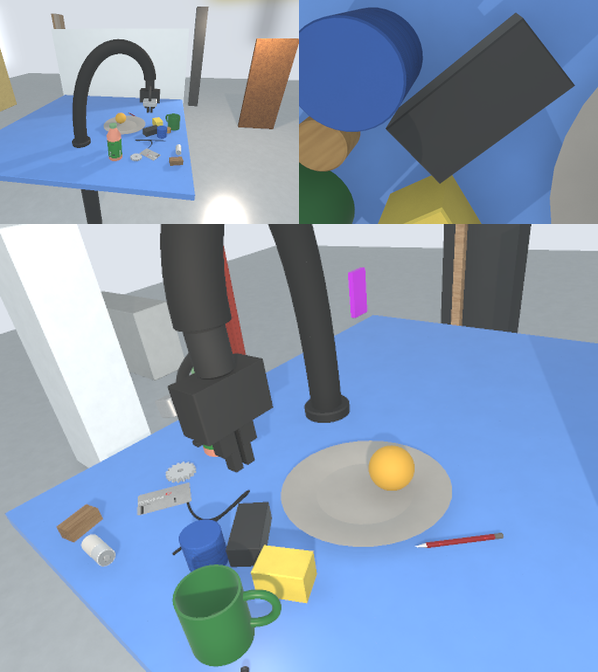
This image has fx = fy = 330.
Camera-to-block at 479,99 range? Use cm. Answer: 16.9 centimeters
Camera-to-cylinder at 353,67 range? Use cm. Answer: 14.9 centimeters
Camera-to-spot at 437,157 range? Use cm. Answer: 18.4 centimeters
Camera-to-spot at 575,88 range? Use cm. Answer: 19.6 centimeters
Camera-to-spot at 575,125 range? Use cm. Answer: 19.0 centimeters
